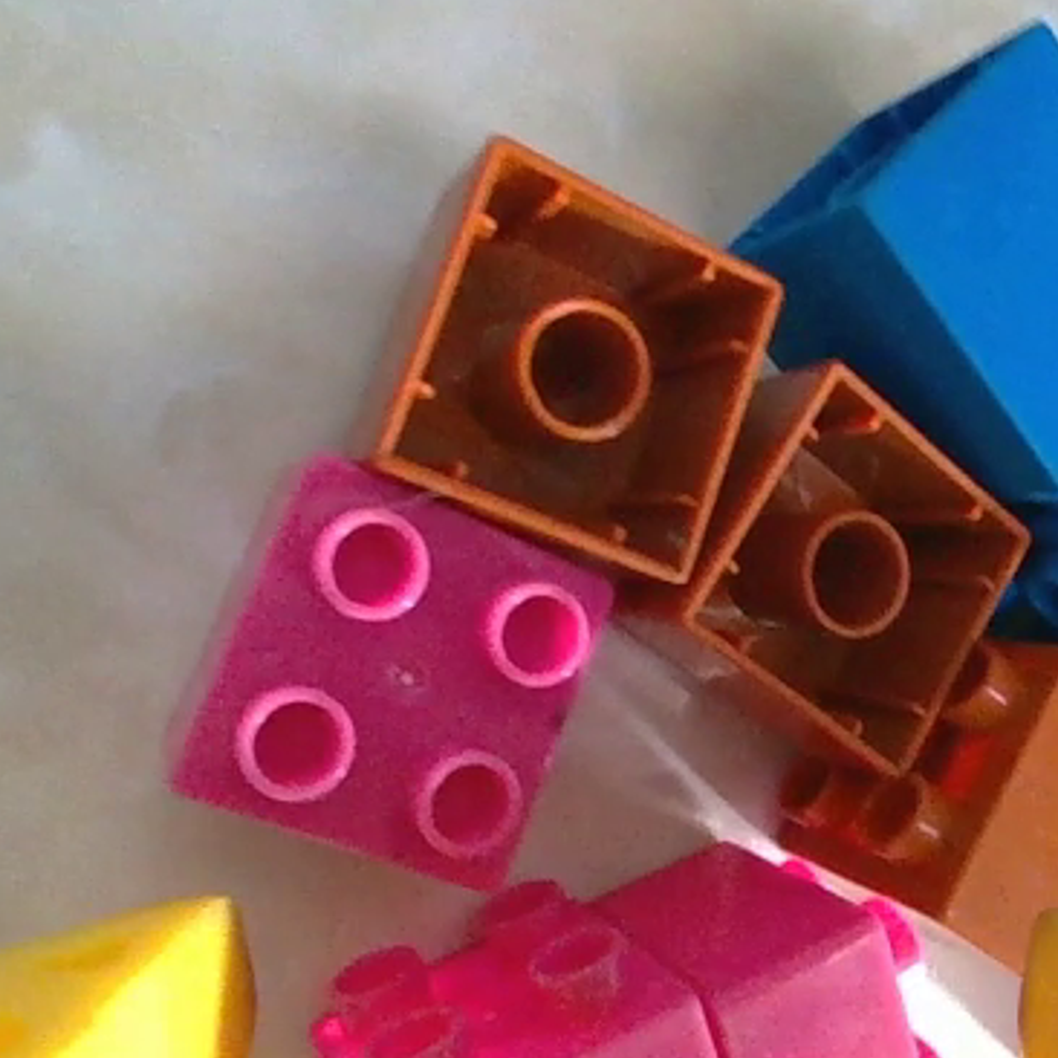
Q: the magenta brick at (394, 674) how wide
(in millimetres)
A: 31 mm.
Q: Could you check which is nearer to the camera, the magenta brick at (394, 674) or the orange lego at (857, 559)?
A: The magenta brick.
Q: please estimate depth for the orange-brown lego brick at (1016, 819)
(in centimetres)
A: 11.5 cm.
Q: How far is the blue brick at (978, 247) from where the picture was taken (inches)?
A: 4.4 in.
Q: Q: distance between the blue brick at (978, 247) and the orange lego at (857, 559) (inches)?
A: 1.3 in.
